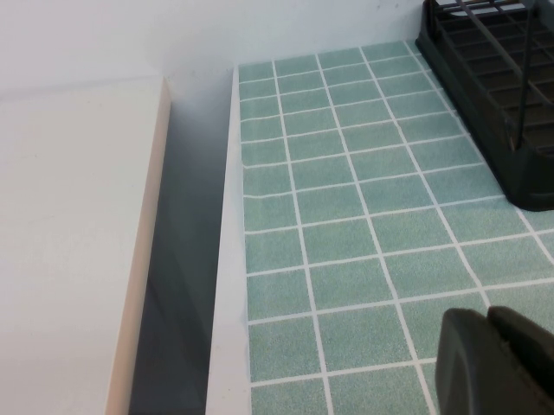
Input: For pixel (511, 169) and pixel (1, 396), how much farther from the camera is the first? Roughly is fine.
Output: That's about 9cm.
Input: Depth estimate for pixel (286, 301), please. Roughly is fine.
Output: About 37cm.
Input: What's the distance from my viewpoint to the cream panel near (69, 242)? Roughly is fine.
Output: It's roughly 42cm from the lens.
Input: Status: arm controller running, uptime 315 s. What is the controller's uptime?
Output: 315 s
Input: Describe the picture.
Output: A tiled surface with pale grout lines lies beside a white panel and a dark gap, with a black rack-like object at the top right and a dark object at the bottom right.
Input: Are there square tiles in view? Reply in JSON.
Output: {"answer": "yes"}
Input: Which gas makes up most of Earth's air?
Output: Nitrogen makes up most of Earth's air.
Input: the depth at pixel (66, 153)? Roughly is fine.
Output: Maybe 53cm.
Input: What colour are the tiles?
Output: The tiles are a muted green.
